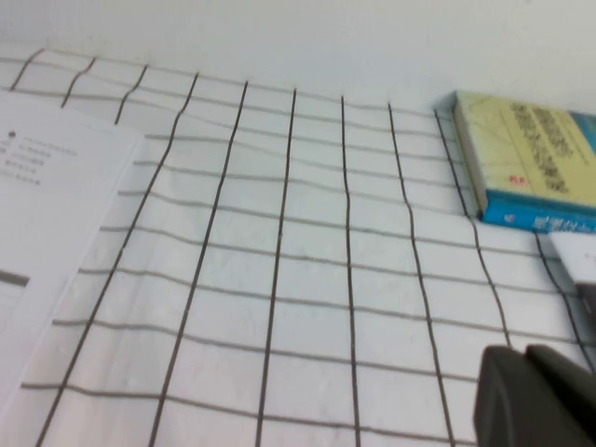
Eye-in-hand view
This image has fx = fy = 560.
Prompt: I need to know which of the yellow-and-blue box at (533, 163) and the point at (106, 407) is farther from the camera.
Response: the yellow-and-blue box at (533, 163)

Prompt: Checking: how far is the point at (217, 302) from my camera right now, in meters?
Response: about 0.323 m

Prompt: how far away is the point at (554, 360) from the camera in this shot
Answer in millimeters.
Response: about 106 mm

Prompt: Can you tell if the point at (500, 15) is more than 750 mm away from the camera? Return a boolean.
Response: false

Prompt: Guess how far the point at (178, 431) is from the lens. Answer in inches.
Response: about 10.2 in

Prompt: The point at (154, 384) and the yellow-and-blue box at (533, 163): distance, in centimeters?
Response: about 35.0 cm

